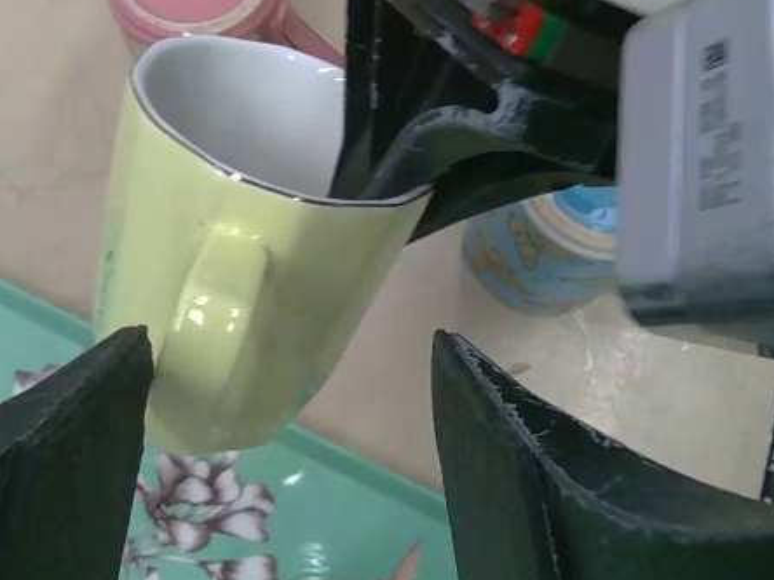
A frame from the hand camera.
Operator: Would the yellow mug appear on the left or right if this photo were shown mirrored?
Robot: right
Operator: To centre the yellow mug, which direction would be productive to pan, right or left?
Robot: left
